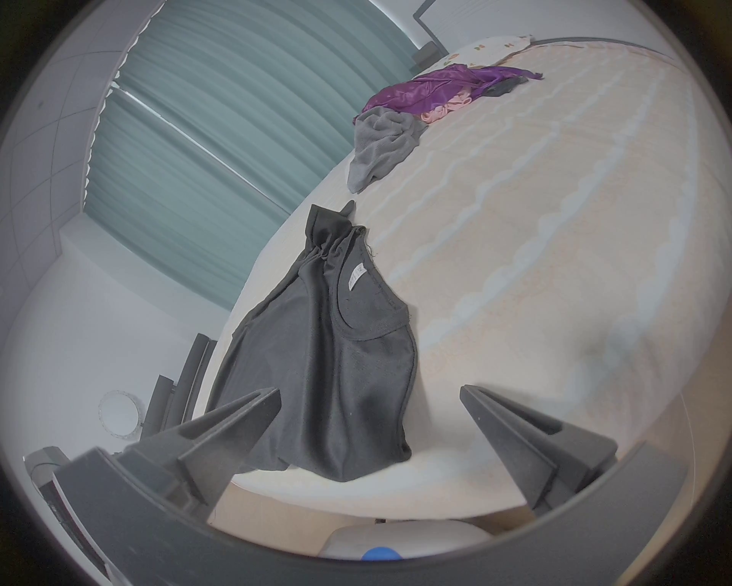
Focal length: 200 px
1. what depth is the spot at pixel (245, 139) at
43.8 in from the camera.
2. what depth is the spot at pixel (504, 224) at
5.0 in from the camera.
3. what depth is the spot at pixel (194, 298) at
77.9 in from the camera.
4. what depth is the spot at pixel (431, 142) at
12.0 in from the camera.
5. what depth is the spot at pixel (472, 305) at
4.7 in from the camera.
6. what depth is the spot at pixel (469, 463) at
2.9 in from the camera.
